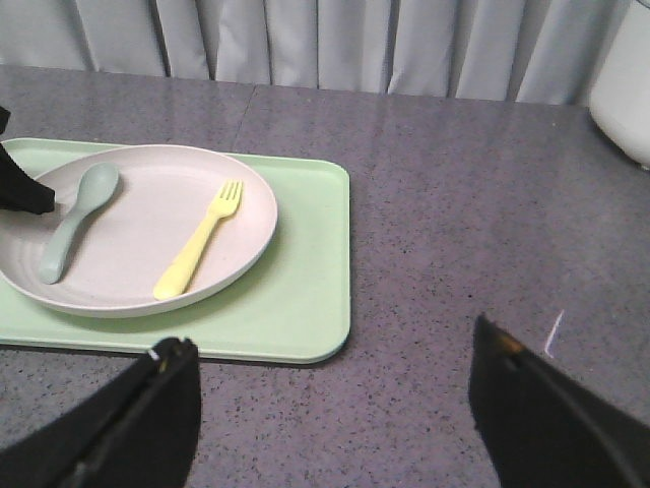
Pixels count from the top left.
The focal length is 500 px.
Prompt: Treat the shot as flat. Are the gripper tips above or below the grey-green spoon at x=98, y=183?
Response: below

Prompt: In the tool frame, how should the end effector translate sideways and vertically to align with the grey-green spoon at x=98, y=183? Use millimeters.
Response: 223 mm left, then 56 mm down

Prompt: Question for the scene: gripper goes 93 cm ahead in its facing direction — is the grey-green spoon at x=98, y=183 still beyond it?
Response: no

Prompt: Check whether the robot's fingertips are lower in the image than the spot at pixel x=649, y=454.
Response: no

